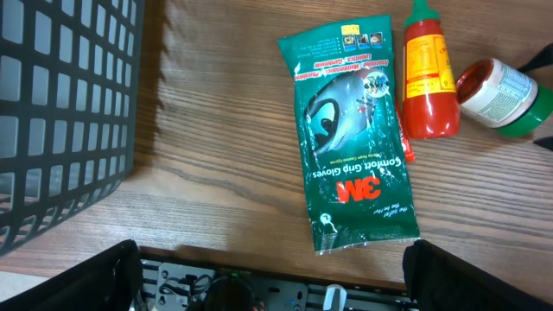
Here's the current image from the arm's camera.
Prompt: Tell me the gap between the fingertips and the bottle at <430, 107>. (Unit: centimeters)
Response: Estimated at 30.3 centimeters.

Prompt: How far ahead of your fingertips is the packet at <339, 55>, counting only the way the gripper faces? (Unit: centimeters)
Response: Still 28.8 centimeters.

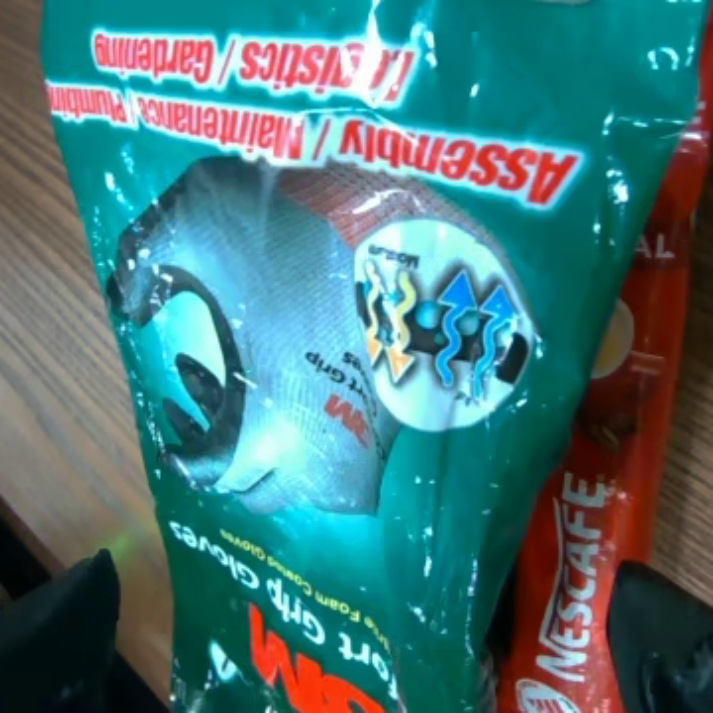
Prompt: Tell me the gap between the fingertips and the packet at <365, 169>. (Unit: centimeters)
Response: Estimated at 6.1 centimeters.

